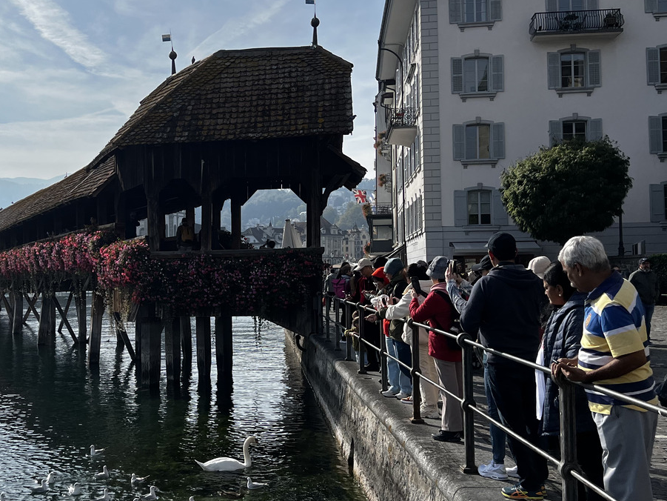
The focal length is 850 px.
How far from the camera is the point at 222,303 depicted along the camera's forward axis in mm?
16687

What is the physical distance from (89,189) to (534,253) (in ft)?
53.0

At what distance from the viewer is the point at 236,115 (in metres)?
16.9

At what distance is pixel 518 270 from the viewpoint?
620 cm

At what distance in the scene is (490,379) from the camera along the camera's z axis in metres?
6.01

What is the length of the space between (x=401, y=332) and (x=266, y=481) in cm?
251

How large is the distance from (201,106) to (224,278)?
11.8 ft

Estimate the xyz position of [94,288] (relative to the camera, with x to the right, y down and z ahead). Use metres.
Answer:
(-6.08, 0.98, 21.04)

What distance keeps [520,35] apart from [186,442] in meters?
23.0

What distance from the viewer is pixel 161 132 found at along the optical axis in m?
16.4

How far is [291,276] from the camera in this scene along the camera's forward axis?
1677 cm

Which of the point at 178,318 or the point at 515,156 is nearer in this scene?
the point at 178,318

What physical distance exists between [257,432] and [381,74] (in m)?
34.2

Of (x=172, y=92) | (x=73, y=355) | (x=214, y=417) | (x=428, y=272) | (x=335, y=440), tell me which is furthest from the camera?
(x=73, y=355)

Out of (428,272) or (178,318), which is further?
(178,318)

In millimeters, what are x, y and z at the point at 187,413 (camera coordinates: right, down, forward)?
(-2660, 2980, 15269)

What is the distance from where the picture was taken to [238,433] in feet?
44.2

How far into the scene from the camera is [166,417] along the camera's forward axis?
1496 centimetres

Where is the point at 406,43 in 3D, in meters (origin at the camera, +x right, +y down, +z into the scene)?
(3.09, -8.91, 37.16)

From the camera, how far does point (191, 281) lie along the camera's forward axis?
16.5 meters

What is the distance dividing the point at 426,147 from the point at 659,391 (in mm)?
27999

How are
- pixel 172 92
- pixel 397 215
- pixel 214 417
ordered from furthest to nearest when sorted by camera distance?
1. pixel 397 215
2. pixel 172 92
3. pixel 214 417

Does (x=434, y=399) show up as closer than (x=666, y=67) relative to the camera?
Yes
